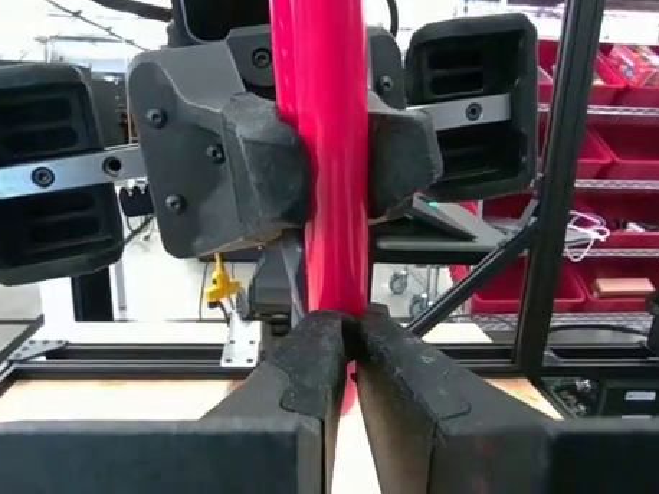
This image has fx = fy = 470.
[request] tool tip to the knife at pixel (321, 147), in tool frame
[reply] 7 mm to the left, 42 mm up, 8 mm back
